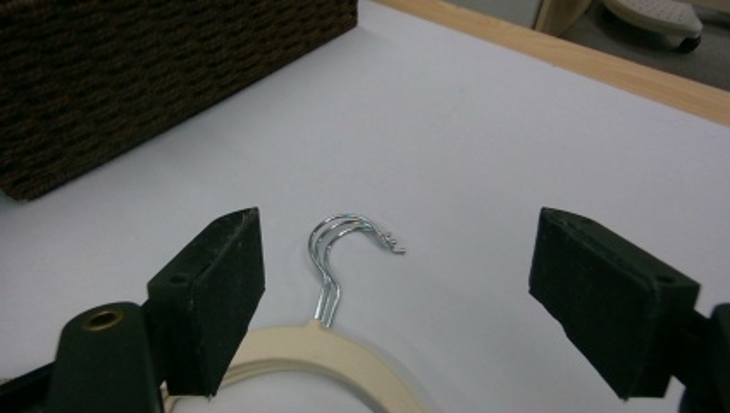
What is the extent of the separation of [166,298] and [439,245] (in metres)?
0.208

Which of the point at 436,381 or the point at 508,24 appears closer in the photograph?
the point at 436,381

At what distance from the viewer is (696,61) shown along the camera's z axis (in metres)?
1.398

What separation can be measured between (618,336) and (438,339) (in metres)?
0.151

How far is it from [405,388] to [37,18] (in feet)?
1.038

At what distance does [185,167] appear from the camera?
30.7cm

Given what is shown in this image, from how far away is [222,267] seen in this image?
74mm

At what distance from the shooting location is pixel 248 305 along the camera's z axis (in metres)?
0.087

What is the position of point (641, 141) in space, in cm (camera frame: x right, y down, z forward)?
(22.8, -5.3, 30.6)

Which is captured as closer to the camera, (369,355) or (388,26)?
(369,355)

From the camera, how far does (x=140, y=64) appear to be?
0.288 m

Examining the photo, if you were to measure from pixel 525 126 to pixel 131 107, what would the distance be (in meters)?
0.329

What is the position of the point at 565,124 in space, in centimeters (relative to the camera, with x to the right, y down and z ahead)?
(17.5, -7.1, 32.3)

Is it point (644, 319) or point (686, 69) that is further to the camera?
point (686, 69)

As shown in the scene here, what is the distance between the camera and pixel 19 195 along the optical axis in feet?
0.915

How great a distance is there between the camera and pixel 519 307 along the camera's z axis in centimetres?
22.3

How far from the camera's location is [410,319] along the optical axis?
0.221 meters
